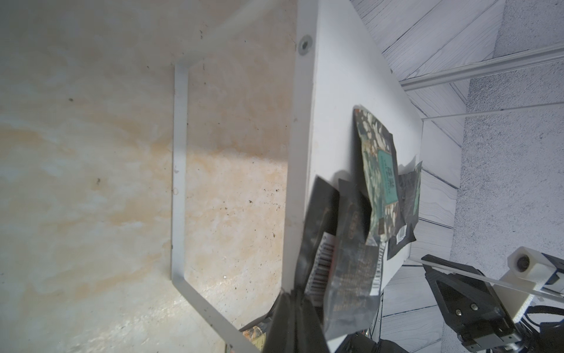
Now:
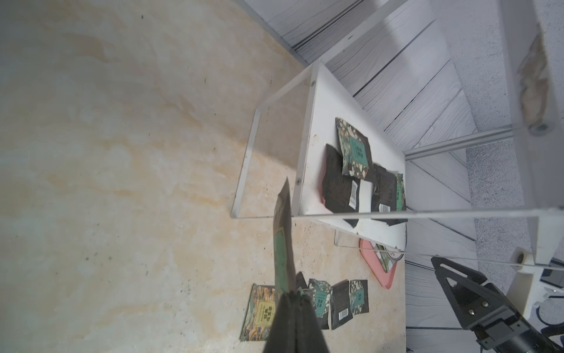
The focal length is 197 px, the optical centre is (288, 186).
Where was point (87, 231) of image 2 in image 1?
out of view
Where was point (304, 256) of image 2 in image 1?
hidden
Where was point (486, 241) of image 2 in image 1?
[469, 189]
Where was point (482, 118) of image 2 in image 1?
[508, 39]
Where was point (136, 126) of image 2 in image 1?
out of view
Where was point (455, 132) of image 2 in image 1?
[465, 57]
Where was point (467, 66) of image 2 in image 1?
out of view
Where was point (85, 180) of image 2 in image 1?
out of view
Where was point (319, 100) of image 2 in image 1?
[323, 96]
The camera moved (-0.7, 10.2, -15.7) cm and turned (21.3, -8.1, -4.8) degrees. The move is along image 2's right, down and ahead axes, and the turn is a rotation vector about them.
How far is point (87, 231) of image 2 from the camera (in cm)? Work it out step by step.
Match in image 1: out of view, so can't triangulate
Depth ~ 21.8 cm
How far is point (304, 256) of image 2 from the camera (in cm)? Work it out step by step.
Match in image 1: hidden, so can't triangulate
Depth ~ 42.4 cm
